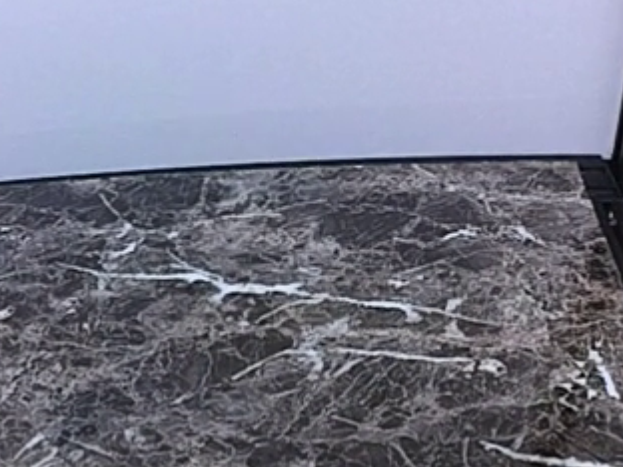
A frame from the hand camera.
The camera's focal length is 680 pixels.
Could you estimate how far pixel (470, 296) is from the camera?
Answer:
0.451 meters
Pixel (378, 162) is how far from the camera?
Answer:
0.582 meters
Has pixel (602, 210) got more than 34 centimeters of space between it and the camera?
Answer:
Yes
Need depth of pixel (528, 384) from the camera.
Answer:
0.391 meters
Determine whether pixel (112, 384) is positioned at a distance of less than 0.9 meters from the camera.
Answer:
Yes
